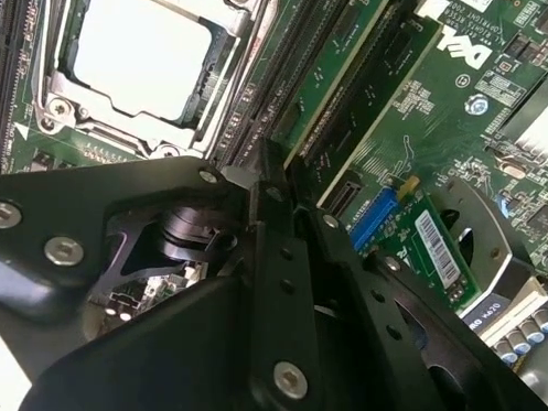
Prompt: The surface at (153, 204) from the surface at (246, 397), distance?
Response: 2 in

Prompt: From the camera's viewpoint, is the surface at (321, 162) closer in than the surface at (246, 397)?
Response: No

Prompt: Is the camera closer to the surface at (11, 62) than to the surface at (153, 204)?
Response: No

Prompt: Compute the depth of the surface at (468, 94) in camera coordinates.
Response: 7 in

